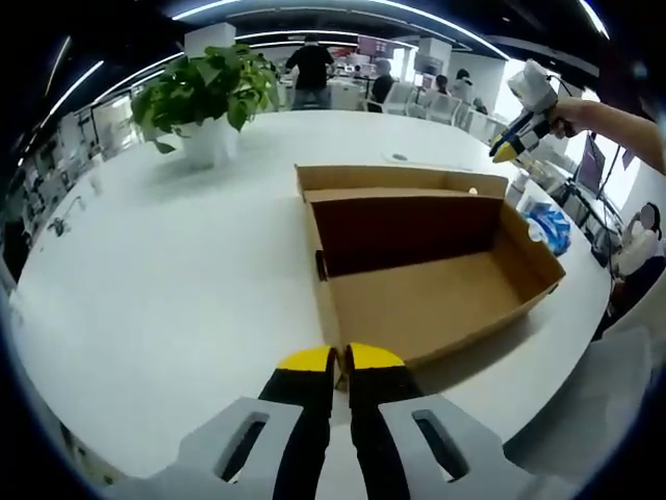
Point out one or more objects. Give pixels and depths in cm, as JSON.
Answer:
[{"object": "round white table", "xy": [167, 271], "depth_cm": 23.1}, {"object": "white pot", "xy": [211, 144], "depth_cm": 39.7}]

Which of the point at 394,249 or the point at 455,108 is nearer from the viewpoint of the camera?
the point at 394,249

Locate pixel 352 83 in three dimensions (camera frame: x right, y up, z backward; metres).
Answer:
(0.158, 2.362, -2.527)

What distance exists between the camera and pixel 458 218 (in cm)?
25.8

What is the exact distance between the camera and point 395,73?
161.89 inches

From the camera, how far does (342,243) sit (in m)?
0.24

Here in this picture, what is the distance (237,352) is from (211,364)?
0.03 meters

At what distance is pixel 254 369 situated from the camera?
0.17 meters

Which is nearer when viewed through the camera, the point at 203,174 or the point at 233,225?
the point at 233,225

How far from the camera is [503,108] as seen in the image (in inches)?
128.88

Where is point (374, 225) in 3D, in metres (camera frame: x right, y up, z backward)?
(0.035, 0.024, -0.235)

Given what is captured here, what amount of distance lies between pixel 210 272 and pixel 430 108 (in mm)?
3182

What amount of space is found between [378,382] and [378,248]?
19.3 centimetres

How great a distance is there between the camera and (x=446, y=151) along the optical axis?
636 mm

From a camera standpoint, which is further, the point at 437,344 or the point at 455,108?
the point at 455,108

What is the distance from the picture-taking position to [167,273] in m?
0.23

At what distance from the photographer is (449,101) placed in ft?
7.48

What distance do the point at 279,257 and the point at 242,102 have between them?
1.105 feet
